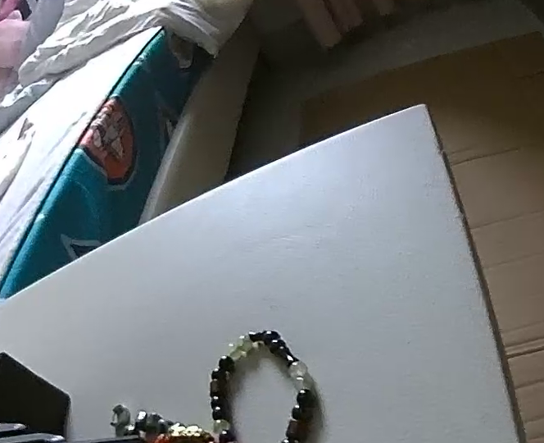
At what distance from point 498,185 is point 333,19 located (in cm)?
85.5

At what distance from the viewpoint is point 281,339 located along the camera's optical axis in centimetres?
23.2

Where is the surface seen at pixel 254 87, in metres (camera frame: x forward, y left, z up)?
(1.590, 0.069, 0.432)

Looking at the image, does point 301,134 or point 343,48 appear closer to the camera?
point 301,134

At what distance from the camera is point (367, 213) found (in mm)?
263

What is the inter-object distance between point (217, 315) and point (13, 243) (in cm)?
40.8

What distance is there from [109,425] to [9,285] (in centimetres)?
32.4

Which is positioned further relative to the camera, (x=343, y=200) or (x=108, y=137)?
(x=108, y=137)

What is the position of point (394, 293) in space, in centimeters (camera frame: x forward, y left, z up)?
(21.7, -5.4, -3.1)

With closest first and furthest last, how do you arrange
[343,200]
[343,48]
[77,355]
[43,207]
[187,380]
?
[187,380]
[343,200]
[77,355]
[43,207]
[343,48]

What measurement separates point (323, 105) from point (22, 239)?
3.079 ft

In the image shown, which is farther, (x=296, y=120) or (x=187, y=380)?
(x=296, y=120)

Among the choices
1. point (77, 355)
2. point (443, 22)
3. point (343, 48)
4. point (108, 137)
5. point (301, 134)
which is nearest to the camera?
point (77, 355)

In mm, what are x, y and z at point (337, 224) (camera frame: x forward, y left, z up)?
(270, -35, -1)

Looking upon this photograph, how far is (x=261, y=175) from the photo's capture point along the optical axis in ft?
1.136

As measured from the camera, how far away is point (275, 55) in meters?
1.663

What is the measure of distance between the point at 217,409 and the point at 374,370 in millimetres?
77

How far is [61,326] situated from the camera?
361 mm

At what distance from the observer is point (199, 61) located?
118.4 cm

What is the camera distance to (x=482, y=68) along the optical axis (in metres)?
1.144

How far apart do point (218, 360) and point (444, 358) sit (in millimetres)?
117

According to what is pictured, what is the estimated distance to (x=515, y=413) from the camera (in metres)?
0.151

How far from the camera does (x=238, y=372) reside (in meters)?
0.236
